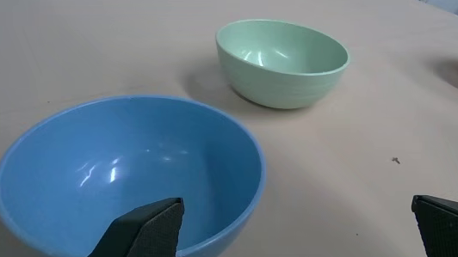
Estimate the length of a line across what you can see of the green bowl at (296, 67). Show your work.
Actual size ≈ 11.2 cm
Edges: (218, 52), (339, 76)
Size in the image = √((339 - 218)² + (76 - 52)²) = 123 px
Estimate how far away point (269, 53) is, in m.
0.386
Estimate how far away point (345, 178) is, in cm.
26.9
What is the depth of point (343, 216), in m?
0.238
